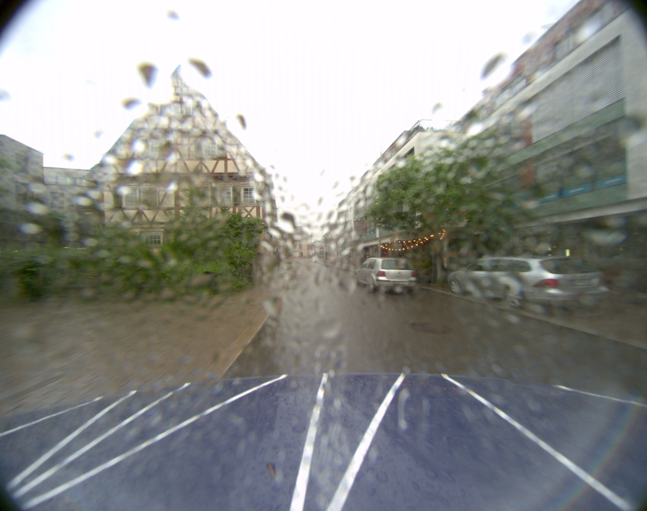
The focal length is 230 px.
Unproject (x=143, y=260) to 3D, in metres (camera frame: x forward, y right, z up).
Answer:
(8.88, -6.85, -0.21)

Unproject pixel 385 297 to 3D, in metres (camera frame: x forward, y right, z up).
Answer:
(8.64, 2.32, -1.58)

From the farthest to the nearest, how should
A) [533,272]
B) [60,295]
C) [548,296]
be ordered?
1. [60,295]
2. [533,272]
3. [548,296]

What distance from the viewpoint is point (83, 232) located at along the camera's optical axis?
2701 centimetres

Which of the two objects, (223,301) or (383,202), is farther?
(383,202)

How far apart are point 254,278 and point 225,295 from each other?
3.32 meters

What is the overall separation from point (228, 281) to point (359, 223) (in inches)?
848

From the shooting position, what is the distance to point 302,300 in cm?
864

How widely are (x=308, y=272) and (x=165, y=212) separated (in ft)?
38.4

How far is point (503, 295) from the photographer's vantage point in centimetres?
669

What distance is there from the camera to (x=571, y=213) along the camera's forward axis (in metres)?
9.46

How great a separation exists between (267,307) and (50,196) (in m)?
49.1

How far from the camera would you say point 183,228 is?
36.2 ft

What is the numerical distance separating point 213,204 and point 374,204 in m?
10.0

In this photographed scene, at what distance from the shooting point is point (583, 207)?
355 inches

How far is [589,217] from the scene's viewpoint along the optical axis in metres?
9.01

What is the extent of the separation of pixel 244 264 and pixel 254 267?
1.79 meters

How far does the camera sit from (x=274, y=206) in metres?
22.0

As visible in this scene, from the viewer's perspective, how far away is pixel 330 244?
4513 cm

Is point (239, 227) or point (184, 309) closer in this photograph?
point (184, 309)

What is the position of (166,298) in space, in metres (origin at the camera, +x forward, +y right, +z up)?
(8.74, -5.92, -1.60)

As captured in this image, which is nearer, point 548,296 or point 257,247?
point 548,296

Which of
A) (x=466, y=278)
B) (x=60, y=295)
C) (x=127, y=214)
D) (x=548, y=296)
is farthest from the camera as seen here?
(x=127, y=214)
